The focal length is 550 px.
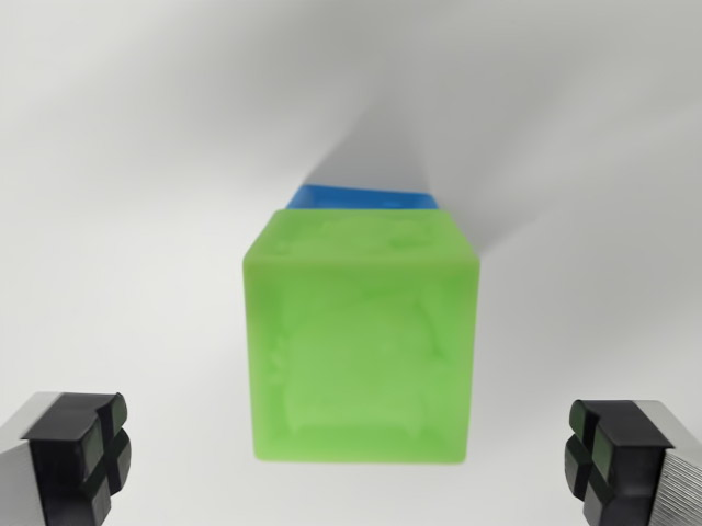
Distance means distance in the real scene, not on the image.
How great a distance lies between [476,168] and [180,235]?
124mm

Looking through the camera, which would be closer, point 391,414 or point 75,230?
point 391,414

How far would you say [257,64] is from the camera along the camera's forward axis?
211 mm

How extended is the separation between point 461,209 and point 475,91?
0.151ft

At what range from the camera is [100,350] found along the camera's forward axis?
0.812 feet

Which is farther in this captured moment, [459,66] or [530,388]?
[530,388]

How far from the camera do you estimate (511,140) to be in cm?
21.8

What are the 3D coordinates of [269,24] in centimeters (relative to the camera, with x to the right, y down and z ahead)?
(-3.4, -8.9, 20.6)

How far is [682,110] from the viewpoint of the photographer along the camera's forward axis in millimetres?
214

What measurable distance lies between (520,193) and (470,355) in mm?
111

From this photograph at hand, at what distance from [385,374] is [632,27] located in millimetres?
163

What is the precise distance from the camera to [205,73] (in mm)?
212

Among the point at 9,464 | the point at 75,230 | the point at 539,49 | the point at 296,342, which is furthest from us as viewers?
the point at 75,230

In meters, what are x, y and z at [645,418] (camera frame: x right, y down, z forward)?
(0.050, 0.027, 0.099)

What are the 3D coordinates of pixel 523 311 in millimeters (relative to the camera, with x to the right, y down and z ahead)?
(70, 20, 239)

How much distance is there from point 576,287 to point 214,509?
0.20 meters

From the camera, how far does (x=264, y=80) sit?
0.21 meters

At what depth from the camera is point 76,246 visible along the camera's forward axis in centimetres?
23.3

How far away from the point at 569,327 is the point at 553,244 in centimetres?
3.8

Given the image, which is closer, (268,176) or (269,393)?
(269,393)

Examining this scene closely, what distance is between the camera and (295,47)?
0.685ft

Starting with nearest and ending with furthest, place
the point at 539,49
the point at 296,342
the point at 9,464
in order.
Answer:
the point at 9,464, the point at 296,342, the point at 539,49

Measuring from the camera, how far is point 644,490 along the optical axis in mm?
91
